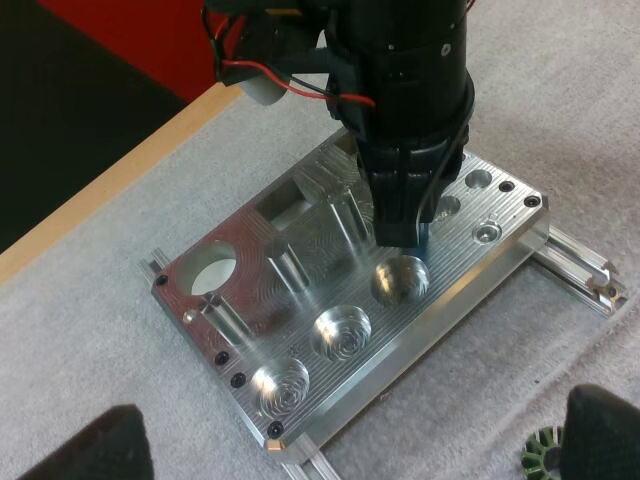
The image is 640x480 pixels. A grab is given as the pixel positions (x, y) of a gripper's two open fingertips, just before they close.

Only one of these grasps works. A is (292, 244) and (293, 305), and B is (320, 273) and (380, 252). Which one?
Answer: A

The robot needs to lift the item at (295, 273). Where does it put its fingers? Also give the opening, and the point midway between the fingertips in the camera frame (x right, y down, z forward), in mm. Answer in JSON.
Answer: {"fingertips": [[267, 289], [316, 259]], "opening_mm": 39, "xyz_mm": [-28, 16, 417]}

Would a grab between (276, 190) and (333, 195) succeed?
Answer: No

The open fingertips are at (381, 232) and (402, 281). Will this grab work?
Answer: No

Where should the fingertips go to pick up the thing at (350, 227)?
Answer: [[319, 220], [383, 226]]

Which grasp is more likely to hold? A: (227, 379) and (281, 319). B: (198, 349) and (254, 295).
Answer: B

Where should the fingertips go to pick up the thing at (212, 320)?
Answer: [[204, 326], [253, 323]]

